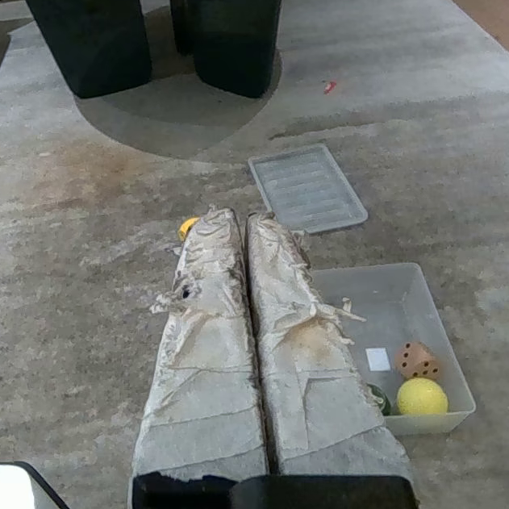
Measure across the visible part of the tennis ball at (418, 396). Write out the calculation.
Real size ≈ 6.4 cm
Endpoints: (397, 396), (446, 396)
Size in pixels = 446 − 397 = 49 px
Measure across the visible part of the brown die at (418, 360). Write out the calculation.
Real size ≈ 5.3 cm
Endpoints: (398, 360), (436, 361)
Size in pixels = √((436 − 398)² + (361 − 360)²) = 38 px
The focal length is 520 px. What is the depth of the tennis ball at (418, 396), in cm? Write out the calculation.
Depth = focal length × real size ÷ size in pixels = 520 × 6.4 ÷ 49 = 67.9 cm
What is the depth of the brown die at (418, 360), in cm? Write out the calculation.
Depth = focal length × real size ÷ size in pixels = 520 × 5.3 ÷ 38 = 72.5 cm
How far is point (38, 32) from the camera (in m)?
1.923
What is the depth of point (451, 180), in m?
1.097
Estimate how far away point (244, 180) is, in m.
1.175
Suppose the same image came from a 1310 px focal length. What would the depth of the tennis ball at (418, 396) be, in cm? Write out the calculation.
Depth = focal length × real size ÷ size in pixels = 1310 × 6.4 ÷ 49 = 171.1 cm
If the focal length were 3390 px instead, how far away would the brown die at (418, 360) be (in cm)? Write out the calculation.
Depth = focal length × real size ÷ size in pixels = 3390 × 5.3 ÷ 38 = 472.8 cm
